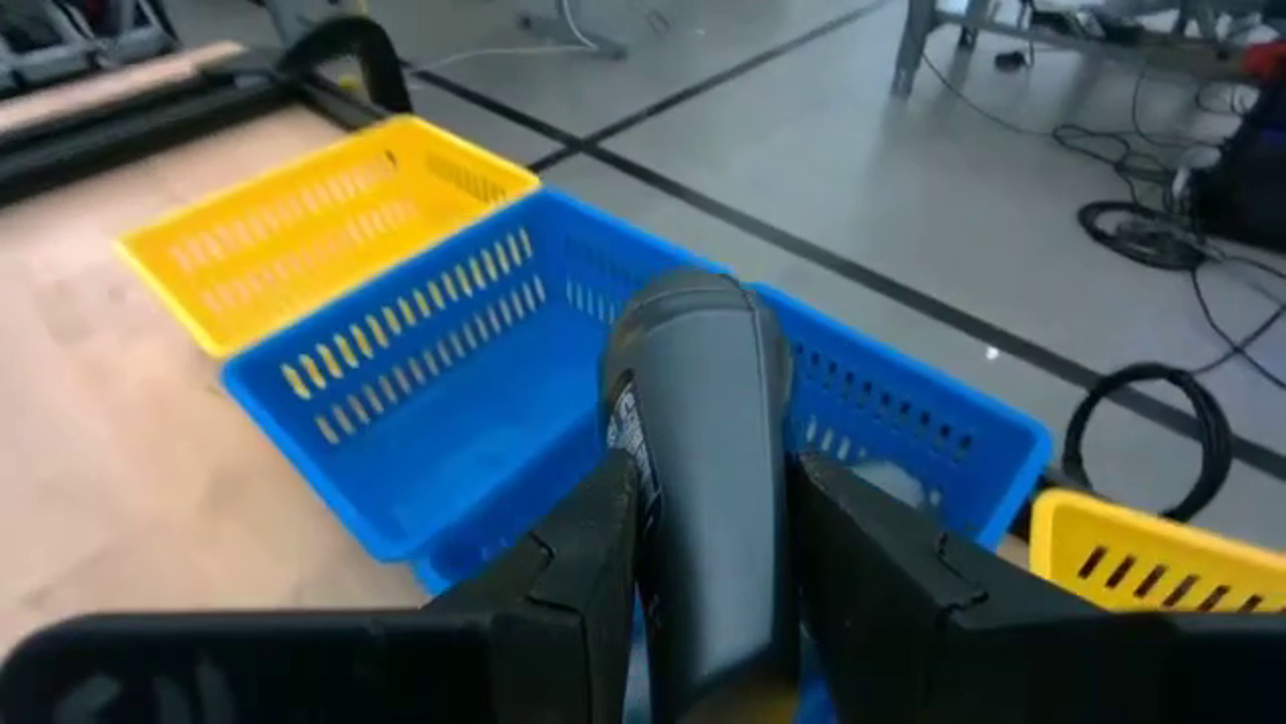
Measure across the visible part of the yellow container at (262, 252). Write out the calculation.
Real size: about 15.3 cm
Opposite edges: (168, 300), (475, 147)
Size in pixels = sqrt((475 - 168)^2 + (300 - 147)^2) = 343 px
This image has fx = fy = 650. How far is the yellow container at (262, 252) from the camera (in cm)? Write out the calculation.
Depth = focal length * real size / size in pixels = 650 * 15.3 / 343 = 29.0 cm
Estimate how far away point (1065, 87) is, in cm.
243.2
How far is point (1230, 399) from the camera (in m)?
1.327
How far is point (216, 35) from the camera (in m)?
2.684
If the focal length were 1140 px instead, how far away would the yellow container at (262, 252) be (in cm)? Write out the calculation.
Depth = focal length * real size / size in pixels = 1140 * 15.3 / 343 = 50.9 cm
